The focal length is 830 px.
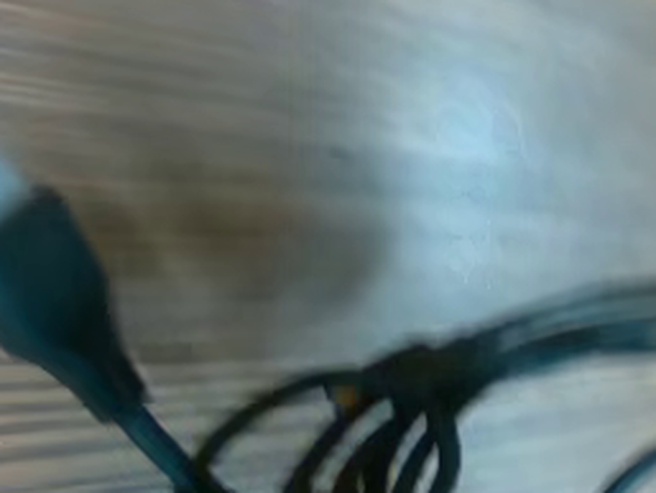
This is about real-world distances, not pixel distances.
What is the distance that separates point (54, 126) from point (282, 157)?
0.056m

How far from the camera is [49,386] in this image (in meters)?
0.199

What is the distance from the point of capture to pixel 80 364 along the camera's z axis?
0.481 feet

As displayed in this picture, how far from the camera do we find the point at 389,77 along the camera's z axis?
232 mm

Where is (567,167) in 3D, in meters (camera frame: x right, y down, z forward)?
(0.083, -0.028, 0.281)

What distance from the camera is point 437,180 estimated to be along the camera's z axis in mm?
250

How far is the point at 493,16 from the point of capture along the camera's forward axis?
24.7cm

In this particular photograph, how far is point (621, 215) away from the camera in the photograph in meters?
0.304

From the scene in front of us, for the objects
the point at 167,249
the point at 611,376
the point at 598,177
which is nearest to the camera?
the point at 167,249

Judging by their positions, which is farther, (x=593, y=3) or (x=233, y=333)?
(x=593, y=3)

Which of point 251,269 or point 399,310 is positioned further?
point 399,310

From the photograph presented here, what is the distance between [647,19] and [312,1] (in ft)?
0.455

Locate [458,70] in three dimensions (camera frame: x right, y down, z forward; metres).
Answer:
(0.039, -0.052, 0.244)

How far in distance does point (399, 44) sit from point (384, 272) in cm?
6.5

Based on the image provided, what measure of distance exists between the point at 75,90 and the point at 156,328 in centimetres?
5.9

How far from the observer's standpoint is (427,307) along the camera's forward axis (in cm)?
26.0

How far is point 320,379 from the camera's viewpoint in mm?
228

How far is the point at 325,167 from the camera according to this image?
0.227m

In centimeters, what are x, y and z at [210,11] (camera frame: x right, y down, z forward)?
(-2.6, -5.4, 20.0)

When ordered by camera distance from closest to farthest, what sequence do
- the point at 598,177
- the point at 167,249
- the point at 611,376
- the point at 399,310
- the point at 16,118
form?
the point at 16,118 < the point at 167,249 < the point at 399,310 < the point at 598,177 < the point at 611,376

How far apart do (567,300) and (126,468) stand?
16.6 centimetres

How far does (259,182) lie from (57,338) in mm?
86
